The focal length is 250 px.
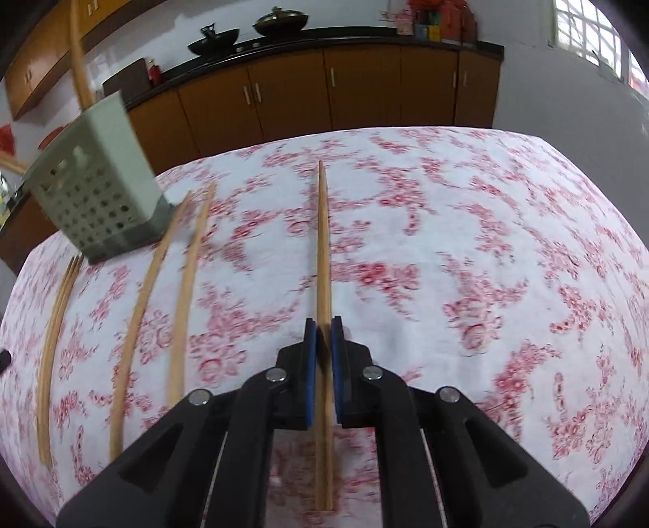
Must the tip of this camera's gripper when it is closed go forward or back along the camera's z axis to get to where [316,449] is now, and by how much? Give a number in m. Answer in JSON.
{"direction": "back", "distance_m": 0.037}

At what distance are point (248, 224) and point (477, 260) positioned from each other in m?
0.176

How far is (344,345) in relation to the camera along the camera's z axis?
9.4cm

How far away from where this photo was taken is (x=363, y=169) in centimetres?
23.1

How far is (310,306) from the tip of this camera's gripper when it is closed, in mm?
21

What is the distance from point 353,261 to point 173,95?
4.494 feet

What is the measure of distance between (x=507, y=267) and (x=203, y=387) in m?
0.209

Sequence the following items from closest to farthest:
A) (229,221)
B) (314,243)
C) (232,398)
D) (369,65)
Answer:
(232,398)
(314,243)
(229,221)
(369,65)

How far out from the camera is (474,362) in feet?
0.352

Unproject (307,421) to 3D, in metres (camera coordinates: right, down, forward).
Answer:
(-0.005, 0.046, 0.063)

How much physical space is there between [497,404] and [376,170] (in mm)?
218

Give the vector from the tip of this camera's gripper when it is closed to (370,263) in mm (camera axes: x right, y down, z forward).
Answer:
(29, -37, 28)

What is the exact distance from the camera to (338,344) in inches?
3.74

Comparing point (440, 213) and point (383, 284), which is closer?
point (383, 284)

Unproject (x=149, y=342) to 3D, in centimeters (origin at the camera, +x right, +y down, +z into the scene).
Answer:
(-11.9, 5.3, 13.4)

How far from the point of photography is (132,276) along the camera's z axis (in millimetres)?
174

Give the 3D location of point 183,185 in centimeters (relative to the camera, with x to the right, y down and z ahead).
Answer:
(-17.0, -9.7, 25.9)

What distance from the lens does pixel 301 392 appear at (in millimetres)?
72

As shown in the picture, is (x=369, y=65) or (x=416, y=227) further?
(x=369, y=65)

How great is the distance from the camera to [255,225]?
19.3cm

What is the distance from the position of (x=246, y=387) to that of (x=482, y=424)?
72mm

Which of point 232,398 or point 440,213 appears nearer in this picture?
point 232,398

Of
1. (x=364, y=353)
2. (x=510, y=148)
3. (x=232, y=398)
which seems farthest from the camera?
(x=510, y=148)

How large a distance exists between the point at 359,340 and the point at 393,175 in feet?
0.540

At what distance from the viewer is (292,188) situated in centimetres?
22.0

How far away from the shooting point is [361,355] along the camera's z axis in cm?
9.0

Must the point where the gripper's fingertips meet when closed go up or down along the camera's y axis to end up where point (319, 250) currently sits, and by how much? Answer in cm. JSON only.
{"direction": "up", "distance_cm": 4.6}
